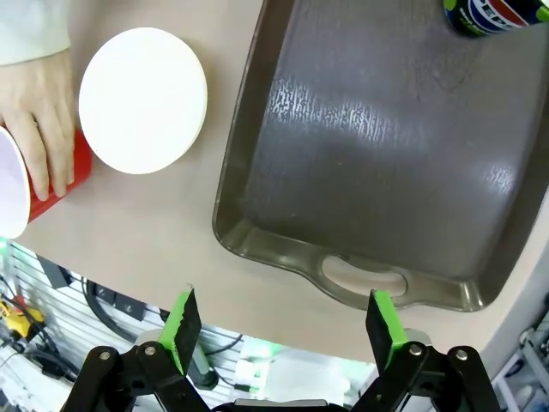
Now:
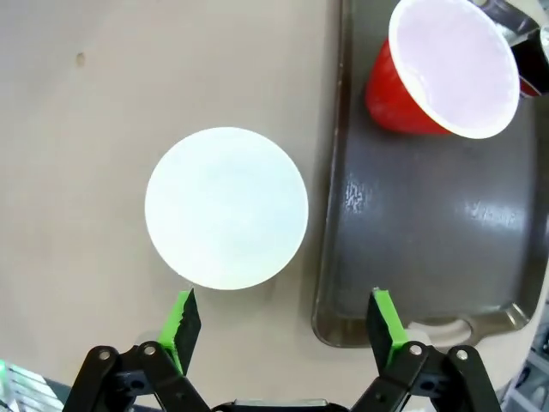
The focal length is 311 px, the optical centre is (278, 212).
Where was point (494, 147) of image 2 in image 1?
[478, 84]
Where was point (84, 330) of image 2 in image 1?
hidden
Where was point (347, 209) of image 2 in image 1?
[271, 116]
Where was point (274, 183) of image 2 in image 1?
[178, 78]
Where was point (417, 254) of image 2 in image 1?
[349, 182]
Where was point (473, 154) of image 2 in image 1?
[445, 85]
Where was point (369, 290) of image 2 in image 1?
[287, 207]
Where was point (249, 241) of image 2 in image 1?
[154, 132]
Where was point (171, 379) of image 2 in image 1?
on the gripper
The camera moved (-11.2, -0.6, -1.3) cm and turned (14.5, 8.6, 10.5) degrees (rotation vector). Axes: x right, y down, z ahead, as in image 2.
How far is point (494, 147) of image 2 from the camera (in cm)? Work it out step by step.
In image 1: (478, 84)
Lens distortion: too large to triangulate
Depth ≈ 27.1 cm
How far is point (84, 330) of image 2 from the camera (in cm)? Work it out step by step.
In image 1: hidden, so can't triangulate
Depth ≈ 26.1 cm
